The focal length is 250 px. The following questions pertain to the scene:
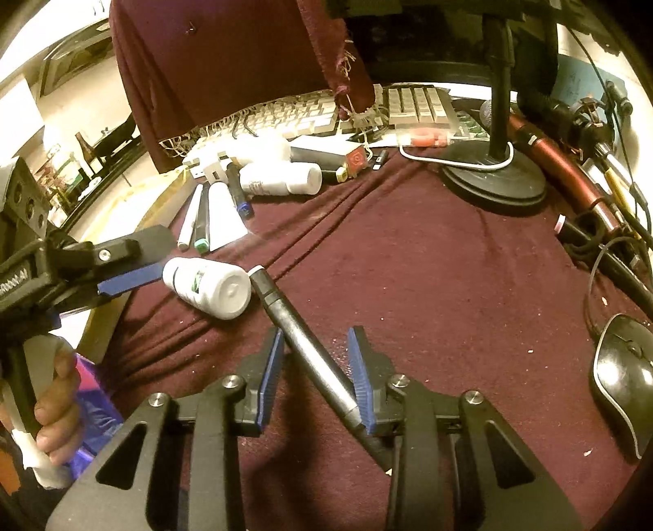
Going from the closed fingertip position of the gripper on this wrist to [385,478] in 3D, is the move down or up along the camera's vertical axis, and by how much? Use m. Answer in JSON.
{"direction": "down", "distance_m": 0.056}

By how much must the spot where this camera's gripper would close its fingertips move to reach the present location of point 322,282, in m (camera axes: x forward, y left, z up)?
(0.030, -0.003, 0.028)

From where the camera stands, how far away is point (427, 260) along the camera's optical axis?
146 millimetres

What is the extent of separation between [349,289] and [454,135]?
21.7 centimetres

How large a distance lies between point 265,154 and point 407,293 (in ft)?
0.64

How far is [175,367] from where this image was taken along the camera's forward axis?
0.475ft

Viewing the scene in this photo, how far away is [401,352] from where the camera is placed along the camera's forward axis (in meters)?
0.12

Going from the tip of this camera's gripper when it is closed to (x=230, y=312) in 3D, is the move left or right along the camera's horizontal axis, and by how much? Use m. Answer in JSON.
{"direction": "left", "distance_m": 0.053}

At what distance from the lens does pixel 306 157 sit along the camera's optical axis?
0.779ft

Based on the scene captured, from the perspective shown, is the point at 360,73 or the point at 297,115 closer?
the point at 360,73

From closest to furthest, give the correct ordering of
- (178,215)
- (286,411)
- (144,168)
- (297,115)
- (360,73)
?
(286,411) < (360,73) < (178,215) < (297,115) < (144,168)

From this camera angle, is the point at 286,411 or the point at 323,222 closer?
the point at 286,411

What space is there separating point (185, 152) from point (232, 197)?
0.927 feet

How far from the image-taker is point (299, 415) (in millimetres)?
110

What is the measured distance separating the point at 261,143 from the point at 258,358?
223 mm

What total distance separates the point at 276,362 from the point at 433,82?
41.5 cm

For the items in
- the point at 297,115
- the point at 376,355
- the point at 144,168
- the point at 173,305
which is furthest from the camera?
the point at 144,168

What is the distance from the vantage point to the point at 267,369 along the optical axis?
3.35 inches

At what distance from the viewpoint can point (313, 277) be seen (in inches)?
6.42

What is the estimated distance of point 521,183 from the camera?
0.14 m

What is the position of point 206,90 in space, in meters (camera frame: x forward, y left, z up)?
(0.331, 0.193, 0.315)

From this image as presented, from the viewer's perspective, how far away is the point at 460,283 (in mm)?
129

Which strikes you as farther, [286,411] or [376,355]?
[286,411]

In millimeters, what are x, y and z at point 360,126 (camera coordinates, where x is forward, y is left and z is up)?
(252, -51, 162)

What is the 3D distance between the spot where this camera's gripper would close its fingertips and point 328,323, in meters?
0.01

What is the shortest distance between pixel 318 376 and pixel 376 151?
0.24m

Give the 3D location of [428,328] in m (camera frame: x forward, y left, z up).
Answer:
(0.120, -0.059, -0.031)
